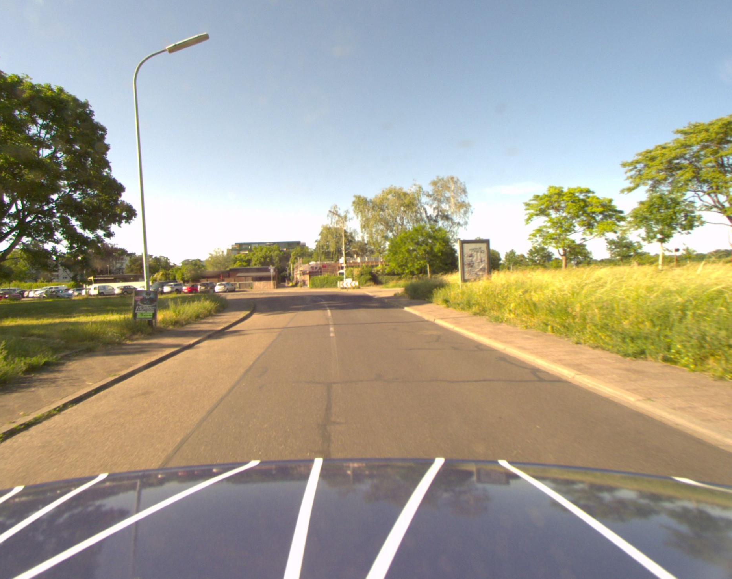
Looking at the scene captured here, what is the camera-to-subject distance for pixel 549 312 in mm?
9178

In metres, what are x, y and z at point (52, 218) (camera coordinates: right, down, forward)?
(-17.62, -3.95, 17.83)

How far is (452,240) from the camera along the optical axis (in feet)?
152

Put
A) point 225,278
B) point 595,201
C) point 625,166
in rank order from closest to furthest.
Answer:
point 625,166
point 595,201
point 225,278

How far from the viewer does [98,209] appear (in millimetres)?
18596

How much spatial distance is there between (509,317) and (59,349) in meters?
12.3

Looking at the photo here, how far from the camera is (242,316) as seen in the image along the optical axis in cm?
1562

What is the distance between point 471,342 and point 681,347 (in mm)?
3812

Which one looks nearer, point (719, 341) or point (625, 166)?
point (719, 341)

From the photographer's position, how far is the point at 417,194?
44854 millimetres

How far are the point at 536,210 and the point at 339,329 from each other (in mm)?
40877

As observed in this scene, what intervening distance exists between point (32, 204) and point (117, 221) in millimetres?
4308

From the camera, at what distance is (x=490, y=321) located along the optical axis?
1174 cm

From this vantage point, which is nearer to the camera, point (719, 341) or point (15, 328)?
point (719, 341)

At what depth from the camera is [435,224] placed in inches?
1882

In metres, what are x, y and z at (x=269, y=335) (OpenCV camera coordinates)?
(-2.93, 1.36, 10.43)

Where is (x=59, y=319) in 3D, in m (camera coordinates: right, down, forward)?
(-13.99, 1.38, 14.60)

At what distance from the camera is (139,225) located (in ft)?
32.1

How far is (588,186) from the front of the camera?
43561mm

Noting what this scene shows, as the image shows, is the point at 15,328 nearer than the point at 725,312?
No

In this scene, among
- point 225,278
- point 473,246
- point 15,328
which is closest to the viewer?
point 15,328

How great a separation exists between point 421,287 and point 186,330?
1536 centimetres

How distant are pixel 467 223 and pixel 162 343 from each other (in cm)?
4318
